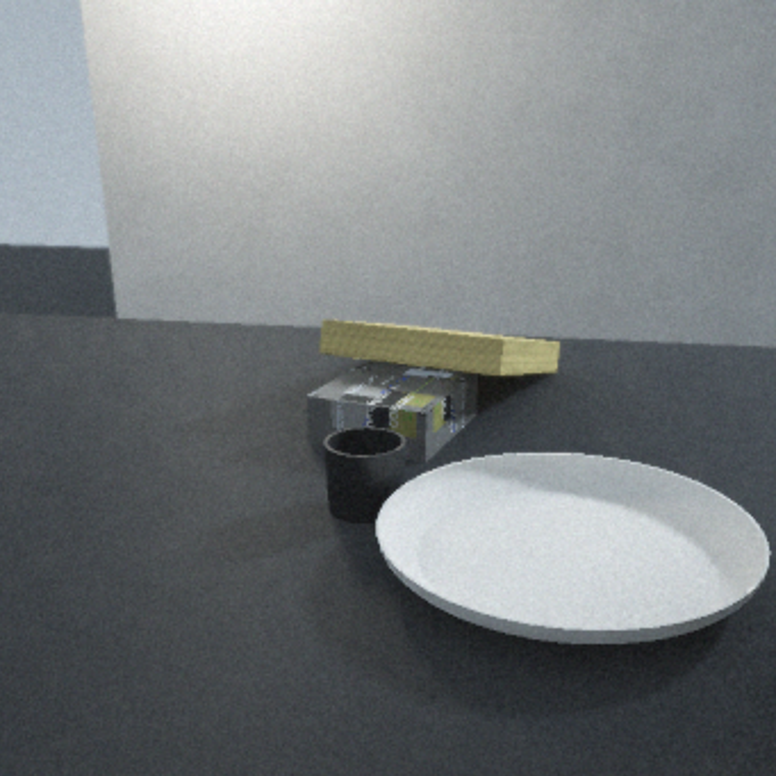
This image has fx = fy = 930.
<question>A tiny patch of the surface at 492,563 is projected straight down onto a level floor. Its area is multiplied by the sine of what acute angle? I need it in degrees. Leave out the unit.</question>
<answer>90</answer>
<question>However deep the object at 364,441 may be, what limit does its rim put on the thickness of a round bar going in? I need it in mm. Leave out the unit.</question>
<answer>32</answer>
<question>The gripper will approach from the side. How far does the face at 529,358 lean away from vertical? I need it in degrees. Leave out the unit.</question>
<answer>0</answer>
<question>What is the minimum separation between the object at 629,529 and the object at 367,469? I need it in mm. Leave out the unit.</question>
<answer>4</answer>
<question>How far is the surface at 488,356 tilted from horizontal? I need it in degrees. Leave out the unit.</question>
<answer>76</answer>
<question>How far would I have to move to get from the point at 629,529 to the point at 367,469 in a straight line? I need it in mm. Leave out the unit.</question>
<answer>112</answer>
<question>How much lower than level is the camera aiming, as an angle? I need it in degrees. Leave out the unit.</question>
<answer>18</answer>
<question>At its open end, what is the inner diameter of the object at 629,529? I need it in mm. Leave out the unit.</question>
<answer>146</answer>
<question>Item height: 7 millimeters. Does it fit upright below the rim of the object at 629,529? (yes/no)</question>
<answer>yes</answer>
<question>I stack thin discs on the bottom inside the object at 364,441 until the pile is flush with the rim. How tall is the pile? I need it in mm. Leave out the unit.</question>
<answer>29</answer>
